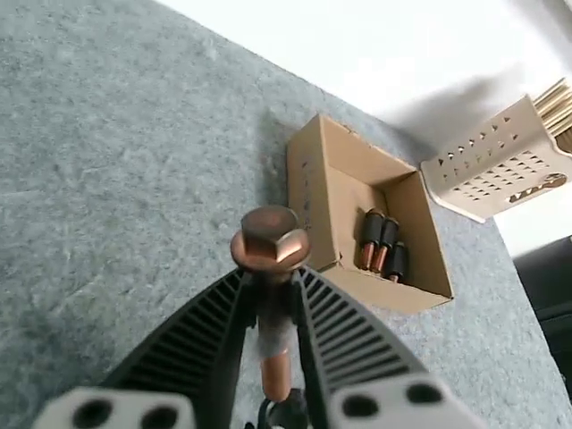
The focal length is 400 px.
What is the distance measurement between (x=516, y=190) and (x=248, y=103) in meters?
0.384

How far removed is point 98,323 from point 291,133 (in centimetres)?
26.8

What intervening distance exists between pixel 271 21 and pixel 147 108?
0.180m

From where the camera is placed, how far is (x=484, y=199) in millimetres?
563

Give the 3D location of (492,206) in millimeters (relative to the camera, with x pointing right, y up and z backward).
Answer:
(294, 11, -579)

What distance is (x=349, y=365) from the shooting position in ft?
0.279

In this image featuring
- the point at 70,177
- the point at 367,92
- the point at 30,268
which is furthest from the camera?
the point at 367,92

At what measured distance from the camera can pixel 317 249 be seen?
0.310 meters

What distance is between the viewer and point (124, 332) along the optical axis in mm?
227

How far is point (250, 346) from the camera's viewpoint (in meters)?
0.274

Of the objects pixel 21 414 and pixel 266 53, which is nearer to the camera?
pixel 21 414

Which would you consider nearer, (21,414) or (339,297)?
(339,297)

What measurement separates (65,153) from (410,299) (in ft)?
0.967

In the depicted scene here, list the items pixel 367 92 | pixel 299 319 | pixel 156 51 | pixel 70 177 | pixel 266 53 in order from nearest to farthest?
pixel 299 319 → pixel 70 177 → pixel 156 51 → pixel 266 53 → pixel 367 92

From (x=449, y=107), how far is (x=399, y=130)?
72 millimetres

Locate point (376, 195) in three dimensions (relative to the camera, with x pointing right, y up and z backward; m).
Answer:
(0.104, 0.021, -0.467)

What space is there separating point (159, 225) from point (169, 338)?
0.187 m

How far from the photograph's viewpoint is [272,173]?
0.372 m

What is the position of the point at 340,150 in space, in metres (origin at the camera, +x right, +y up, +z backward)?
(0.054, 0.065, -0.413)

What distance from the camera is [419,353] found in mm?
386

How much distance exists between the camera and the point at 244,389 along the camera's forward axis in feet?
0.843

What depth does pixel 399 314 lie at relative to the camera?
0.393m

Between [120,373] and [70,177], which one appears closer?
[120,373]
